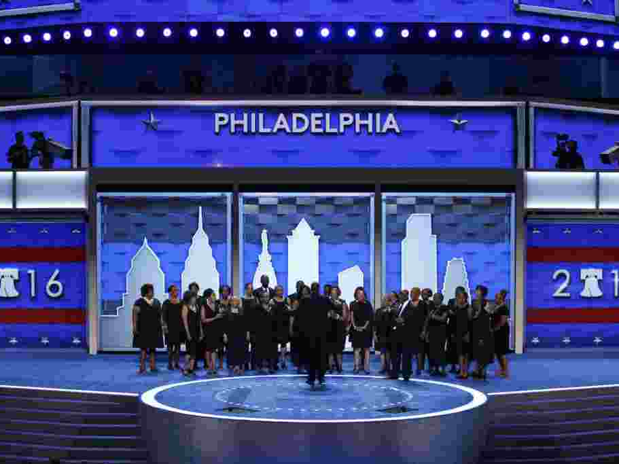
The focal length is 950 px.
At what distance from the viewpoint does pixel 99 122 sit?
19438 millimetres

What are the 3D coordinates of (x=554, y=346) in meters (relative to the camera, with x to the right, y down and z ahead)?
(5.08, 2.39, 19.81)

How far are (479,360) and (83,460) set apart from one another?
6.57 metres

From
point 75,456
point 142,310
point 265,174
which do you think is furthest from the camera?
point 265,174

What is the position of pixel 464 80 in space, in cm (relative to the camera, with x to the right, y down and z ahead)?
(360, -352, 2214)

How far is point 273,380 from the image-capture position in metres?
14.8

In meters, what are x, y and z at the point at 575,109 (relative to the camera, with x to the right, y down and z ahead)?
(5.60, -2.57, 20.03)

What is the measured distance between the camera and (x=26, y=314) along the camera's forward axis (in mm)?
19655

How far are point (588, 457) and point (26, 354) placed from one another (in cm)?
1174

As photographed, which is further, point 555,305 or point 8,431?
point 555,305

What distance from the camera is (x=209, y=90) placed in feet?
72.5

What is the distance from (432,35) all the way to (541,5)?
2632 mm

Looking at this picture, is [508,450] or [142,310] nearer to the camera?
[508,450]

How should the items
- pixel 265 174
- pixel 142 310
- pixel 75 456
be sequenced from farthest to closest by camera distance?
pixel 265 174, pixel 142 310, pixel 75 456

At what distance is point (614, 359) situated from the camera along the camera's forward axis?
62.7ft

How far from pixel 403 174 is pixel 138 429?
345 inches

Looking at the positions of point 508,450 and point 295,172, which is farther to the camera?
point 295,172

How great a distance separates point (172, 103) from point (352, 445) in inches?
414

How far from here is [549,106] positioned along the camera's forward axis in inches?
778

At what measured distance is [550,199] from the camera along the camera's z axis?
19634 millimetres

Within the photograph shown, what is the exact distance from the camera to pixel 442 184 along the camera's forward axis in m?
19.4

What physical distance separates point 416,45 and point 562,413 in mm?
10576

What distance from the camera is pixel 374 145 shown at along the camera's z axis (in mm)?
19500
